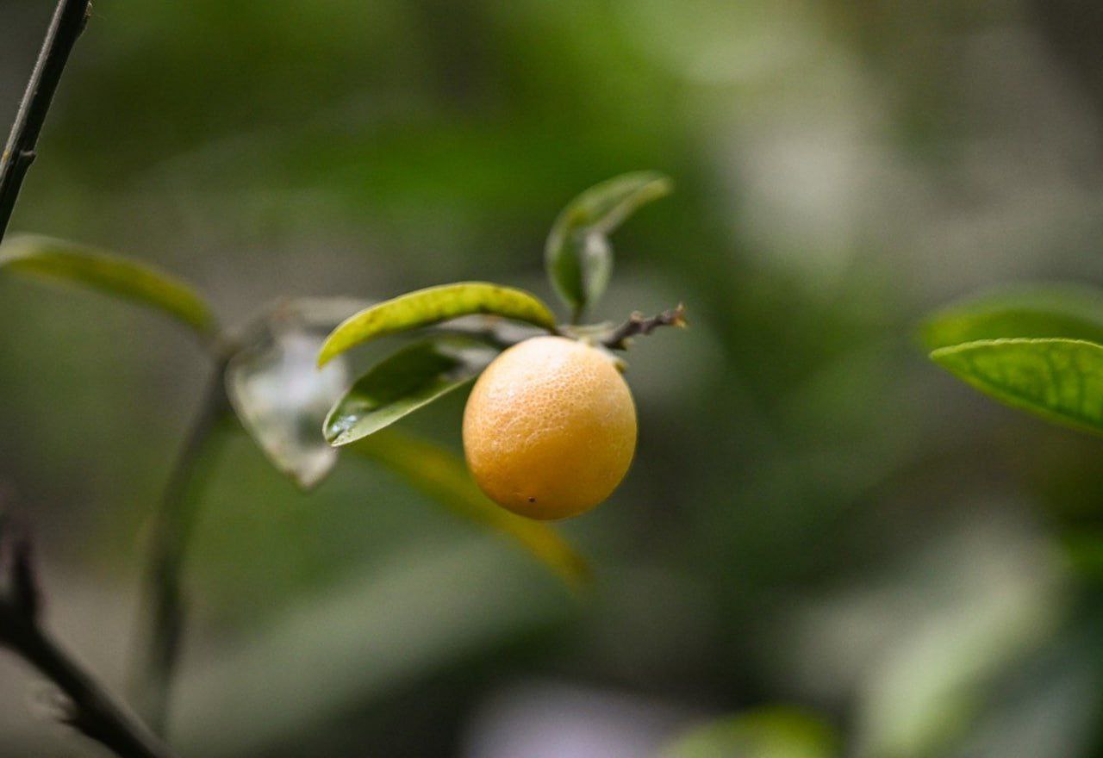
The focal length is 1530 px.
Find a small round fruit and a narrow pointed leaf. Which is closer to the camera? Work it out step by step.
Small round fruit: pixel (550, 427), depth: about 22.6 cm
Narrow pointed leaf: pixel (469, 497), depth: about 32.2 cm
Compare the depths: 22.6 < 32.2
Answer: small round fruit
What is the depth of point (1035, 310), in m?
0.30
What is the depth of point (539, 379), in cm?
22.9
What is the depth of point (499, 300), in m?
0.25
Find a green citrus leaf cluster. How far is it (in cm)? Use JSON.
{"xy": [591, 235], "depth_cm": 27.3}
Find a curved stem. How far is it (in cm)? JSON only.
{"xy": [171, 562], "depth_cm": 31.9}
